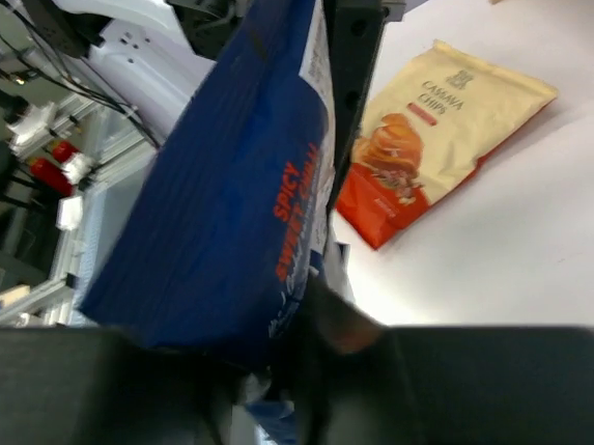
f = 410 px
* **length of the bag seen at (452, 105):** 0.27 m
